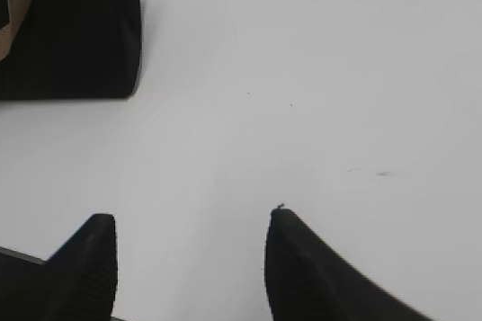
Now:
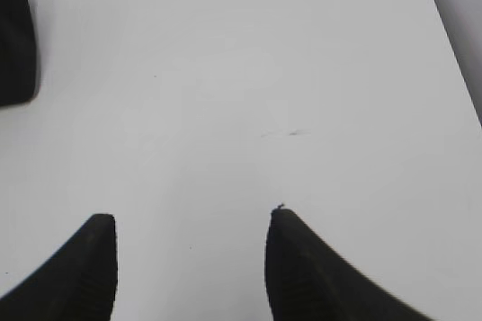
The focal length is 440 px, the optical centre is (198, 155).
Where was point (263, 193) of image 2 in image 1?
[343, 226]
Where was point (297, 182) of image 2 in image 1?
[379, 222]
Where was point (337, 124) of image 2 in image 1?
[430, 170]
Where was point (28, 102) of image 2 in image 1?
[127, 98]
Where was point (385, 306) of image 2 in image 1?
on the gripper
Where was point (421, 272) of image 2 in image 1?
out of view
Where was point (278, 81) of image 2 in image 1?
[372, 116]
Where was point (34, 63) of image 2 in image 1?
[138, 63]
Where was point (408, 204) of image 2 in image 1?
out of view
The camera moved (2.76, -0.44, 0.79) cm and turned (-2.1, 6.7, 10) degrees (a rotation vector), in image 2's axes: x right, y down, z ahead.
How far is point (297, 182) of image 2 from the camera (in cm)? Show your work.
Same point in image 1: (379, 222)
Lens distortion: small
Corrected for the turn = (379, 222) rotated by (2.1, -6.7, -10) degrees = (328, 177)
Shift in x = 328 - 297 = 31 px
Pixels from centre = 328 - 198 = 130 px
Depth = (focal length × move right - pixels from centre × move ahead) / shift = (440 × 2.76 - 130 × 0.79) / 31 = (1214.4 - 102.7) / 31 = 1111.7 / 31 = 35.9 cm
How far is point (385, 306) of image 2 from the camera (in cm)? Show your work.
Same point in image 1: it moves with the camera, so can't triangulate
Depth ≈ 7.6 cm
